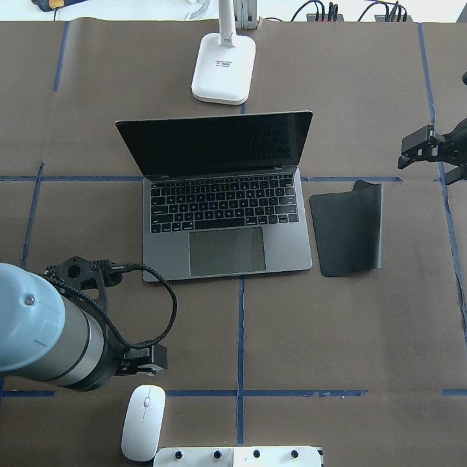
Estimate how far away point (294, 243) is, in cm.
84.0
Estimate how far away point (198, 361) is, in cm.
77.3
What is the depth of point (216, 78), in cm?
95.3
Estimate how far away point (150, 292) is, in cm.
81.9
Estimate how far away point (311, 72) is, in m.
0.989
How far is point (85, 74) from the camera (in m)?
0.977
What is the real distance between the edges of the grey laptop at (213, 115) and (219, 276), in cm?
33.9
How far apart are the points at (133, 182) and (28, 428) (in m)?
0.463
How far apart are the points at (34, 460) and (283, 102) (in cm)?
80.1
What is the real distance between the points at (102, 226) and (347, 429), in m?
0.565
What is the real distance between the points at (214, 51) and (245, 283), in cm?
51.1
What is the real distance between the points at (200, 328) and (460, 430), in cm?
46.0
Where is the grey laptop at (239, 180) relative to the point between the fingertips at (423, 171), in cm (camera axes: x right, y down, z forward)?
-31.1, 0.0, 13.0
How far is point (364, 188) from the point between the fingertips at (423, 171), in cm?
14.7
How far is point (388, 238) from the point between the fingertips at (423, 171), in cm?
15.2
